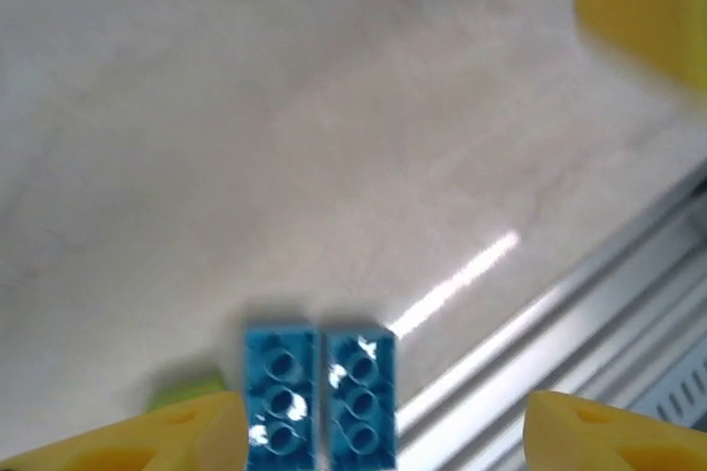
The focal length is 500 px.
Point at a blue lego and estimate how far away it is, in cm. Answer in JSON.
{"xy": [361, 429], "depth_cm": 22.5}
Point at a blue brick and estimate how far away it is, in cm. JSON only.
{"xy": [280, 351], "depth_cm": 21.2}
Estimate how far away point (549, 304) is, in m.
0.276
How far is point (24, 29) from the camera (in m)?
0.205
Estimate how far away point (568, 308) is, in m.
0.280
